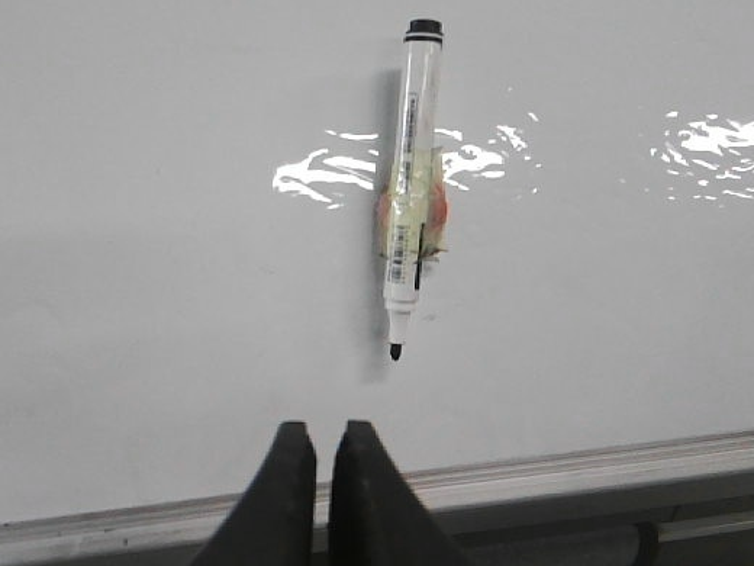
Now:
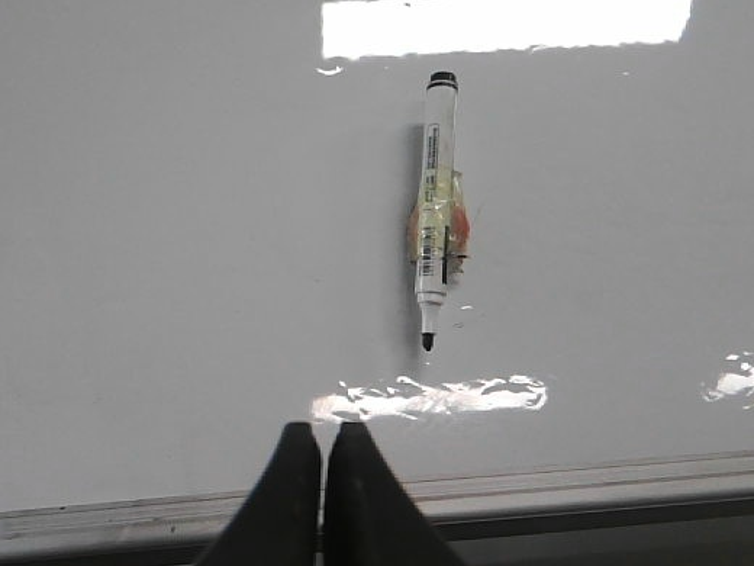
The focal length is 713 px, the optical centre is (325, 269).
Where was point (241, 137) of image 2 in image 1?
[173, 92]
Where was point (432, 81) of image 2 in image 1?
[413, 33]
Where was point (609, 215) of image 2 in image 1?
[609, 184]
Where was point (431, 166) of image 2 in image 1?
[407, 148]
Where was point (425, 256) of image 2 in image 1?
[396, 259]
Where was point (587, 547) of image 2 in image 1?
[540, 523]
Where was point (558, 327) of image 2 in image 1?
[537, 316]
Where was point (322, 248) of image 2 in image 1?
[277, 235]
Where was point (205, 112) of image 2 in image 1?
[125, 58]
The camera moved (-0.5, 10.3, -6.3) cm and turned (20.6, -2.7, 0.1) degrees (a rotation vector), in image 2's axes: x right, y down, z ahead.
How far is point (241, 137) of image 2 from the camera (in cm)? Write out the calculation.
Same point in image 1: (173, 92)
Lens distortion: small
With the camera's turn undone = (173, 92) rotated by (-20.6, 2.7, -0.1) degrees = (211, 353)
Parallax in y = 353 - 137 = 216 px
Pixels from centre = 353 - 269 = 84 px
Depth = (focal length · move down - pixels from centre · move ahead) / parallax = (713 · 10.3 - 84 · (-6.3)) / 216 = (7343.9 - (-529.2)) / 216 = 7873.1 / 216 = 36.4 cm
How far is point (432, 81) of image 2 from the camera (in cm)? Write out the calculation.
Same point in image 1: (413, 33)
Lens distortion: small
With the camera's turn undone = (413, 33) rotated by (-20.6, 2.7, -0.1) degrees = (442, 297)
Parallax in y = 297 - 81 = 216 px
Pixels from centre = 297 - 269 = 28 px
Depth = (focal length · move down - pixels from centre · move ahead) / parallax = (713 · 10.3 - 28 · (-6.3)) / 216 = (7343.9 - (-176.4)) / 216 = 7520.3 / 216 = 34.8 cm
